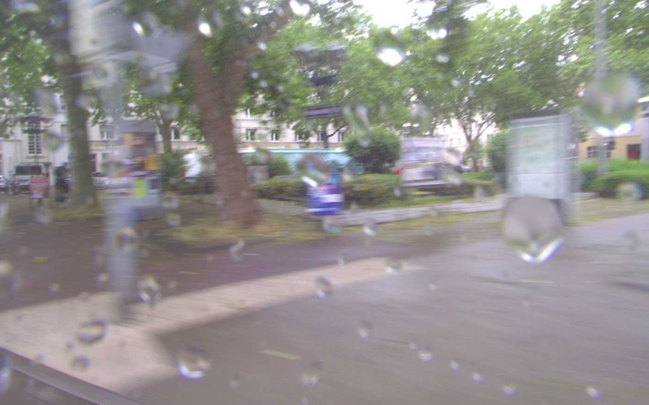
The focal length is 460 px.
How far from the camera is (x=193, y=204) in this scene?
18.4m

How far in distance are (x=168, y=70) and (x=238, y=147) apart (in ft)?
17.7

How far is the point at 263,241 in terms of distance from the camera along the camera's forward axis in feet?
30.5

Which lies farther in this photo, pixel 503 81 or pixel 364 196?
pixel 503 81

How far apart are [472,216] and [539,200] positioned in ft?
7.96

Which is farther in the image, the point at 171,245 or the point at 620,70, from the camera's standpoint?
the point at 620,70

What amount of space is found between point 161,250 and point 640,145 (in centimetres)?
6645

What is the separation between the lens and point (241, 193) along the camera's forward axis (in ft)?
34.1

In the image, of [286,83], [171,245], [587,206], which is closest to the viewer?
[171,245]

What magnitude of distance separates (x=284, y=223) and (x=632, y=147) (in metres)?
67.0

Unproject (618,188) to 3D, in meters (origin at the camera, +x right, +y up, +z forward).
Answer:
(10.43, 0.48, 16.04)

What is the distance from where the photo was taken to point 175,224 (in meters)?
12.2

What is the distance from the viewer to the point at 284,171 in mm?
27238

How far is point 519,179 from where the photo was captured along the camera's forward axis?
1030cm

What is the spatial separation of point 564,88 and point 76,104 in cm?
5182

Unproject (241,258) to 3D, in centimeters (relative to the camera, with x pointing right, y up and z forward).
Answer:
(-134, -87, 750)

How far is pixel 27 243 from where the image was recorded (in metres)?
9.76

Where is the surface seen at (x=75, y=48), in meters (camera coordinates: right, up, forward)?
(-2.47, 1.47, 4.50)

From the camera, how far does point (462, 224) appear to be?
10.6 metres

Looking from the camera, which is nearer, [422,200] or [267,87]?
[422,200]

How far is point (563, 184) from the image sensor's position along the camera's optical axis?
9.43 metres

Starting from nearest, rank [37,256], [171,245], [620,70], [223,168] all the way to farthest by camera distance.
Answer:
1. [37,256]
2. [171,245]
3. [223,168]
4. [620,70]

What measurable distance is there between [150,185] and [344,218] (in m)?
5.72
